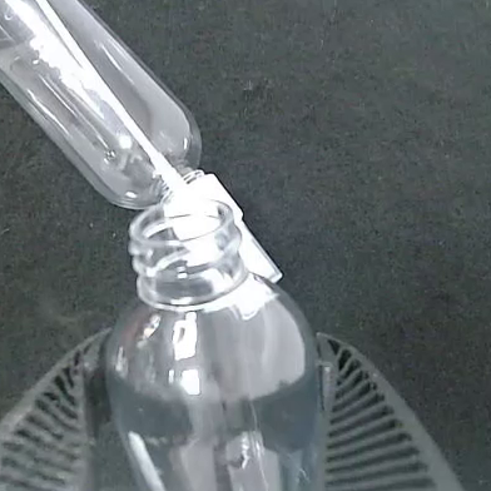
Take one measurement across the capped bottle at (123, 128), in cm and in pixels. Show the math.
True size ≈ 4.0 cm
Edges: (80, 169), (166, 88)
Size in the image = sqrt((166 - 80)^2 + (169 - 88)^2) = 118 px
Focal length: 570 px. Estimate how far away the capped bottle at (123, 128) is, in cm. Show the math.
Depth = focal length * true size / size in the image = 570 * 4.0 / 118 = 19.3 cm
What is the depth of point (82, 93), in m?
0.190
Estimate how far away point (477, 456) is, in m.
0.180
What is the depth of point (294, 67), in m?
0.232
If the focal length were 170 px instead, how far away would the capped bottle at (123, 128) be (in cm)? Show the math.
Depth = focal length * true size / size in the image = 170 * 4.0 / 118 = 5.8 cm
